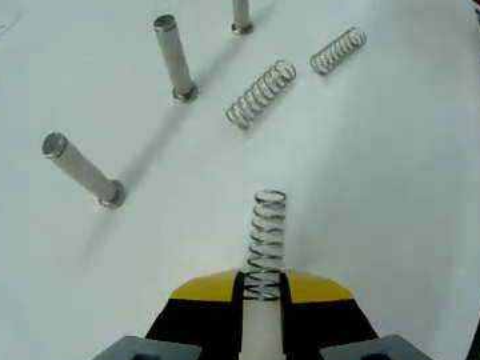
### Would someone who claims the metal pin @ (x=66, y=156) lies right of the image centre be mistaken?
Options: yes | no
yes

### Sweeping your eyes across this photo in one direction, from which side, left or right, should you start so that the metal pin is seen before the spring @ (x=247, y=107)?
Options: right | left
left

